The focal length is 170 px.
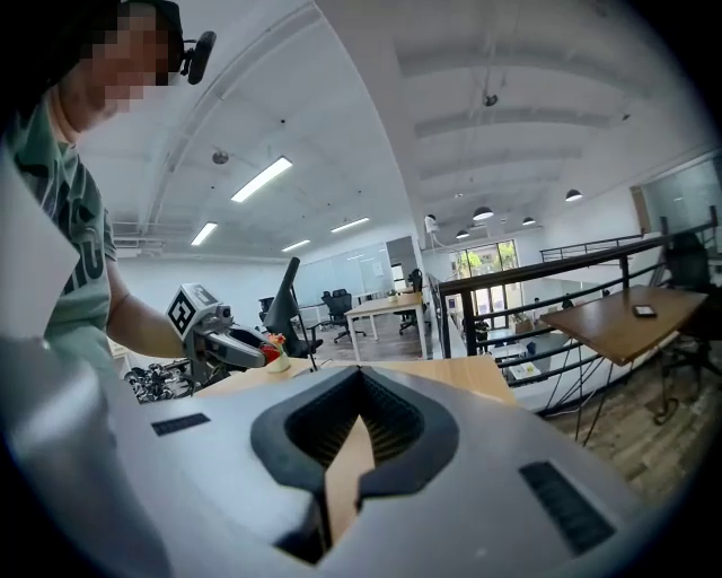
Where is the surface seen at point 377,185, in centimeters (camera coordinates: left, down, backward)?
(-41.9, -273.5, -430.7)

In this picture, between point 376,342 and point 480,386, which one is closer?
point 480,386

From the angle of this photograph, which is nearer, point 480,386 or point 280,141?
point 480,386

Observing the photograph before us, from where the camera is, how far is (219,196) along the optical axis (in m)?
2.895

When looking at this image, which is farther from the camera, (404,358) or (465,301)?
(404,358)

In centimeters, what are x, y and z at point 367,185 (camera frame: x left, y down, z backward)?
(-13.7, -269.8, -425.6)

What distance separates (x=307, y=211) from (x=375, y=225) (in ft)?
7.514

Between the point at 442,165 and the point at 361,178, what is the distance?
6.700ft

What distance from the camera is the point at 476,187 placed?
430.0cm

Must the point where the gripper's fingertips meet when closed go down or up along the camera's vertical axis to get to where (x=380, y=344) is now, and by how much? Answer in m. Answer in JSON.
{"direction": "down", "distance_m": 0.984}

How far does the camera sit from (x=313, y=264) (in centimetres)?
595.7

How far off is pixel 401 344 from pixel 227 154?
3.542 m

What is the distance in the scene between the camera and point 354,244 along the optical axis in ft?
19.052

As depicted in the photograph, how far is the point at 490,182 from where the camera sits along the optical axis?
396.7cm

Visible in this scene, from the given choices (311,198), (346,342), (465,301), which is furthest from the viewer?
(311,198)

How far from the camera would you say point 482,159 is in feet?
10.231

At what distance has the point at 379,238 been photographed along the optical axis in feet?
18.557

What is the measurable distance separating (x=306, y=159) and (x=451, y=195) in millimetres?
4476

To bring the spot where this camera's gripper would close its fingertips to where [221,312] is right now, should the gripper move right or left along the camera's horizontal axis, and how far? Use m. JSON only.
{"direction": "left", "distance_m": 0.247}

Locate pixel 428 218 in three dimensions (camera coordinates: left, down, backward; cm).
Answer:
(-41.9, -42.3, -100.5)

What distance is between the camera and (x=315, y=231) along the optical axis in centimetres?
606.2

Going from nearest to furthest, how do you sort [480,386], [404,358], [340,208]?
[480,386] → [404,358] → [340,208]

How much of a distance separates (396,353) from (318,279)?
4.242 m

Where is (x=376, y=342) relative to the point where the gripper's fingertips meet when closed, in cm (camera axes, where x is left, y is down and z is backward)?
(-26.1, 98.9, -286.9)

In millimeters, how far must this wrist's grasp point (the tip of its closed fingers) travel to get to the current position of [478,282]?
1030

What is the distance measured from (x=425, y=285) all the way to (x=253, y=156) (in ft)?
18.518

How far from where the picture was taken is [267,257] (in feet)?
18.480
